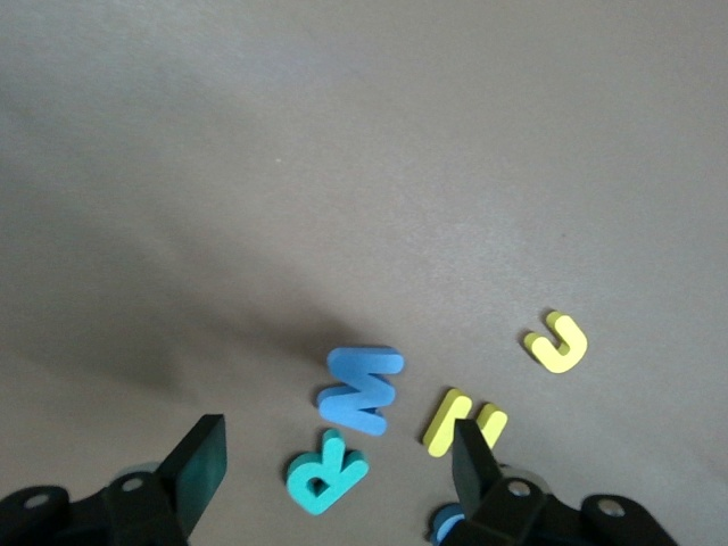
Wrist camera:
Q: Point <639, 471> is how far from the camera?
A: 233mm
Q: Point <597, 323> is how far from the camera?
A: 211mm
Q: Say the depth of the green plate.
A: can't see any green plate
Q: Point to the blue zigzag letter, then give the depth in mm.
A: <362, 389>, 189mm
